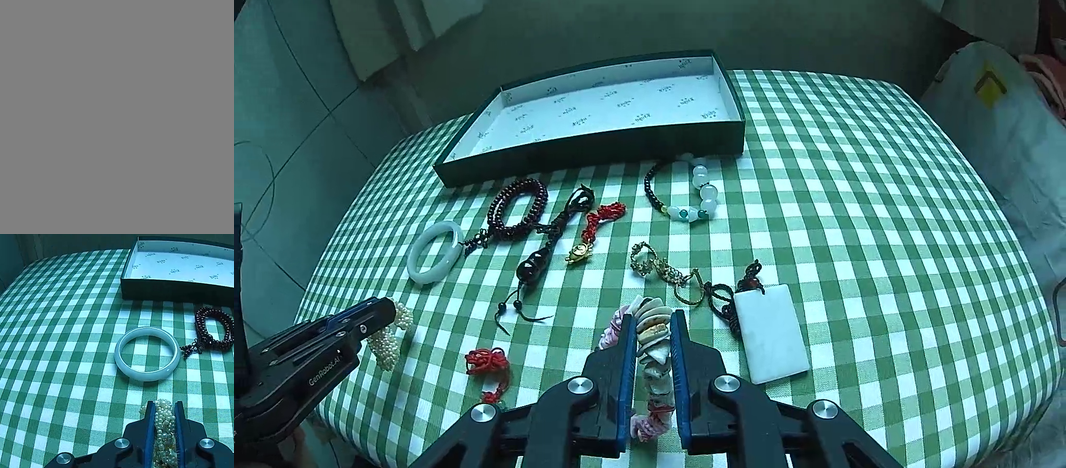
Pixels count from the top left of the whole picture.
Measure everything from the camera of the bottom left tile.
Q1. Along the viewing direction, how far away is the spot at <62, 439>?
A1. 15.6 cm

Q2. Compare the spot at <113, 270> with the spot at <231, 385>: which one is closer to the camera?
A2. The spot at <231, 385>

Q3. How far away from the viewer does the spot at <133, 298> sit?
A3. 25.9 cm

Q4. For this image, determine the depth of the spot at <212, 286>.
A4. 21.6 cm

Q5. For the spot at <70, 263> and the spot at <193, 364>, whose distance to the camera is larger?
A5. The spot at <70, 263>

Q6. Tell me the distance between the spot at <231, 385> and the spot at <113, 270>.
A6. 28.1 cm

